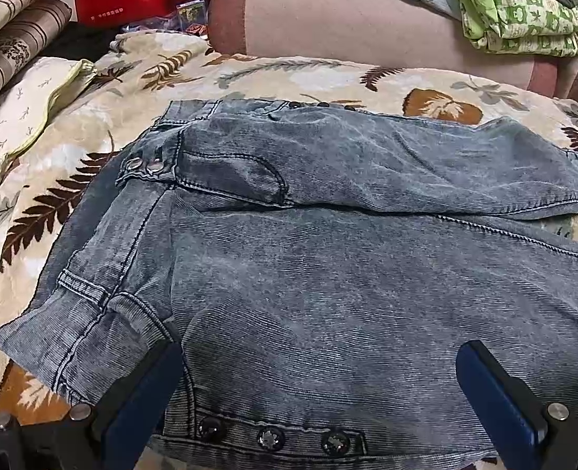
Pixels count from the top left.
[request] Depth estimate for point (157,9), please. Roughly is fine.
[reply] 54cm
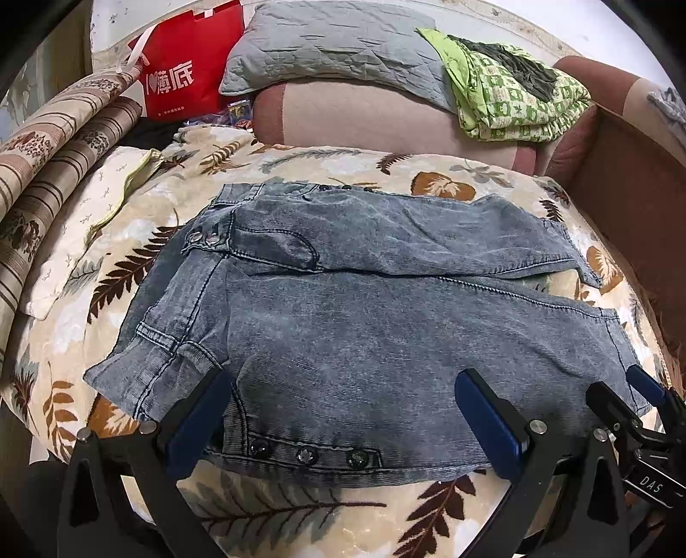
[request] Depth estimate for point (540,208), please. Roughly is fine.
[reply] 42cm
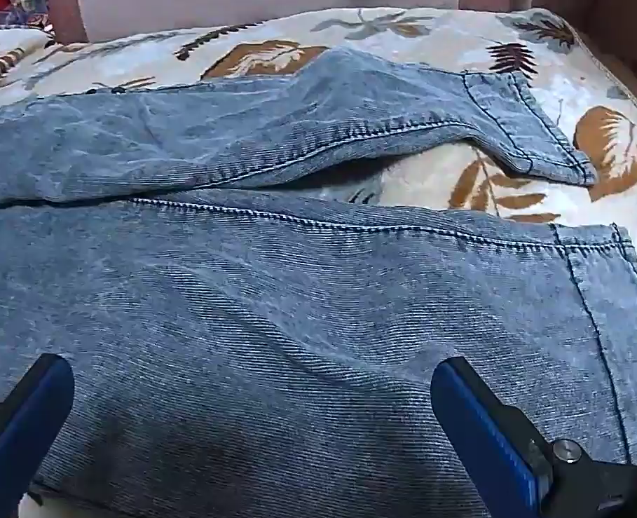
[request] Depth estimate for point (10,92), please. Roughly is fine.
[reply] 44cm
